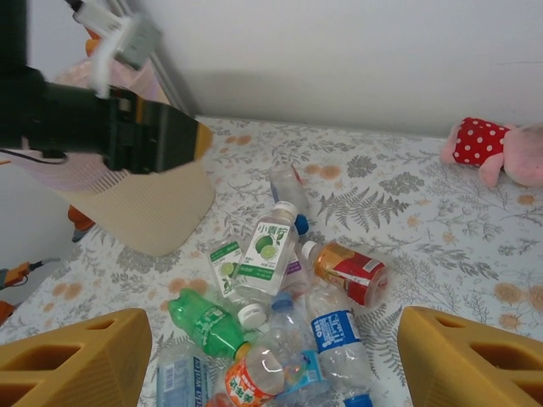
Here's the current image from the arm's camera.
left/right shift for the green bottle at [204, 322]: Left 9.5cm
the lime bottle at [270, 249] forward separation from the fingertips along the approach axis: 33.8cm
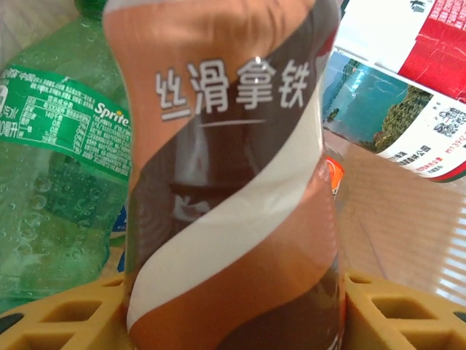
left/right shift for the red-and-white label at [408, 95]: Right 5.7cm
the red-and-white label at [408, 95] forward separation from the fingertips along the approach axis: 2.7cm
